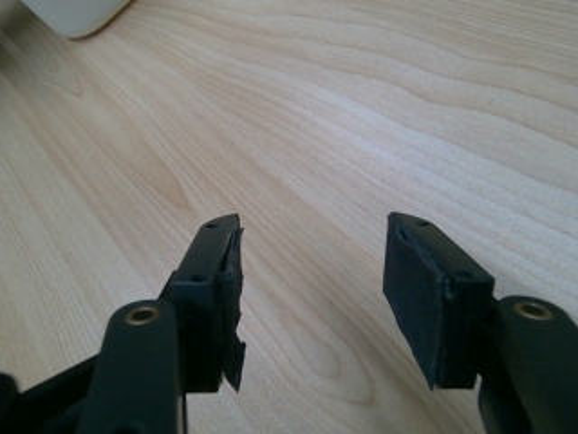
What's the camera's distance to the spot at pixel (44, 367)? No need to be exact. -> 7 in.
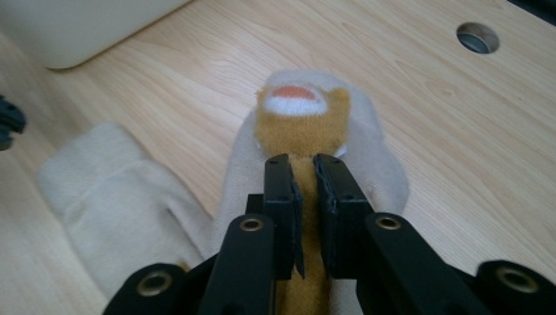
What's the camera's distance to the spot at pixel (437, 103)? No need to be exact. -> 11 in.
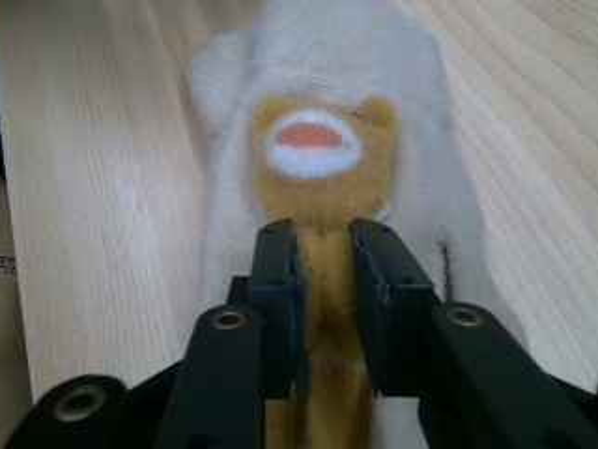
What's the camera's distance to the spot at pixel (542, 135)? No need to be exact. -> 7 in.
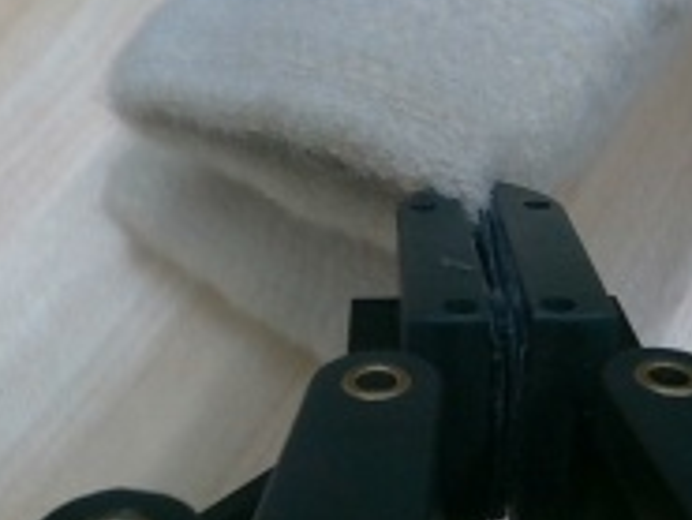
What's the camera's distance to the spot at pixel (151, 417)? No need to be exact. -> 6 in.
